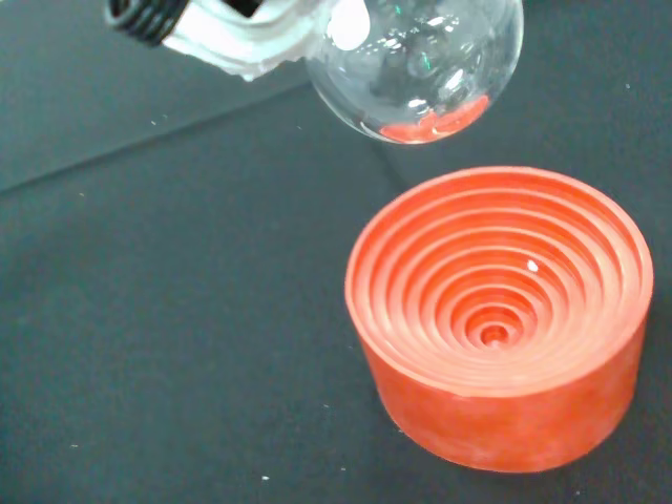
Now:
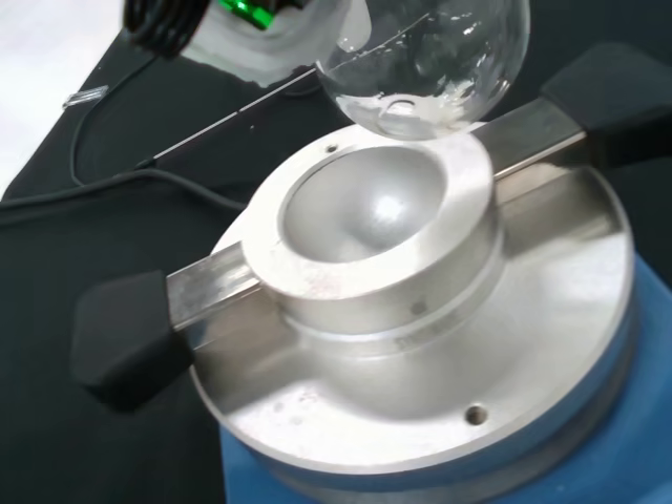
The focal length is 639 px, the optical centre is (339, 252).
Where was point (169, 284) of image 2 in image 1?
out of view
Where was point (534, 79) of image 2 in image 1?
out of view
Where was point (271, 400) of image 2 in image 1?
out of view
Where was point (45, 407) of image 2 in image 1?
out of view
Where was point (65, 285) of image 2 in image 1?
out of view
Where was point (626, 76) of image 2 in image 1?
out of view
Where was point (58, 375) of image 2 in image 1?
out of view
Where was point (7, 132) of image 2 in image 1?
out of view
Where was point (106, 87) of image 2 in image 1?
out of view
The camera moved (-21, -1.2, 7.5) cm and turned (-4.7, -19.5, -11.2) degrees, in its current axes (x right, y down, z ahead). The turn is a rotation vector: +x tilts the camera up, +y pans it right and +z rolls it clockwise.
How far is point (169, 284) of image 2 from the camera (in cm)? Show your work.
In image 1: out of view, so can't triangulate
Depth by eye ~ 19.6 cm
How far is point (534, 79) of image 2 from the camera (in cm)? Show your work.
In image 1: out of view, so can't triangulate
Depth by eye ~ 40.3 cm
